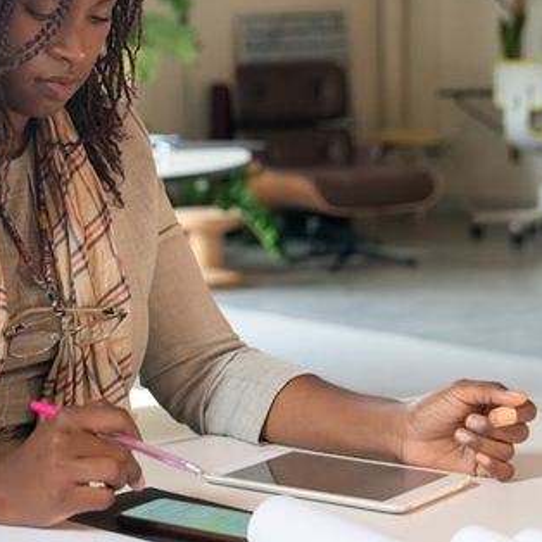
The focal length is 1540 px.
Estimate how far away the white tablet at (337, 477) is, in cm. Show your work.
Opposite edges: (202, 475), (471, 482)
Real size: about 24.5 cm
Size in pixels = sqrt((471 - 202)^2 + (482 - 475)^2) = 269 px
Distance = focal length * real size / size in pixels = 1540 * 24.5 / 269 = 140.3 cm
